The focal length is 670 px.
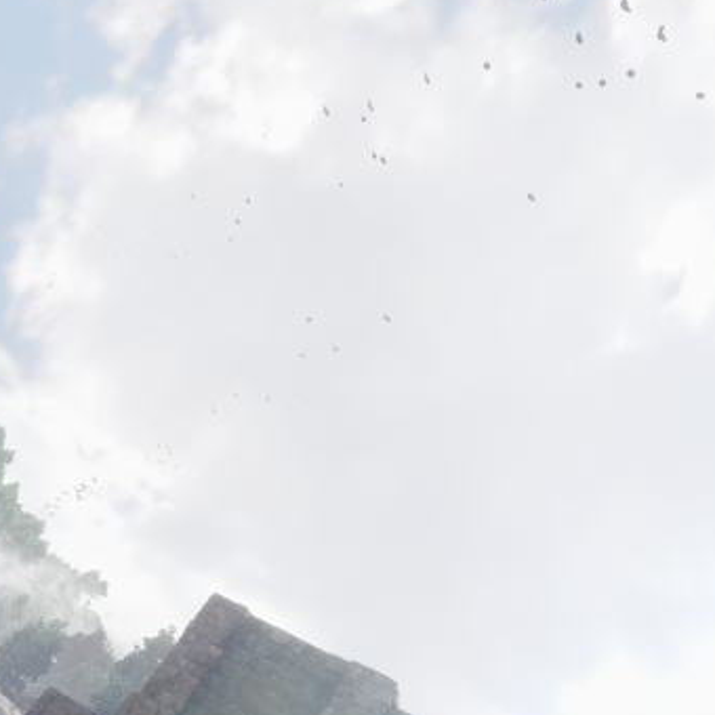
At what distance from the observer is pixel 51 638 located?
72267mm

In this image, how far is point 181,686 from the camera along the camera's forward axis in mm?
16868

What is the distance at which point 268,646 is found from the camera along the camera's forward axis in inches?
702

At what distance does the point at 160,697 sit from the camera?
16668 mm

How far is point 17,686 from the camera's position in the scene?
6813 cm

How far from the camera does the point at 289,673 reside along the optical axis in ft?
56.5

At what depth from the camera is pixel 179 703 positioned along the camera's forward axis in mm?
16487

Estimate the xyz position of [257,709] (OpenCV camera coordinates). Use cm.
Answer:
(-265, 921, 1648)

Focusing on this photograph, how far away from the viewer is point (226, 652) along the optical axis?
1781cm

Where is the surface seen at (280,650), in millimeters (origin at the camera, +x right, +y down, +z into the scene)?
(-2192, 8183, 17709)

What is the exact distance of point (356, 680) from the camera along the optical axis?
1664 cm
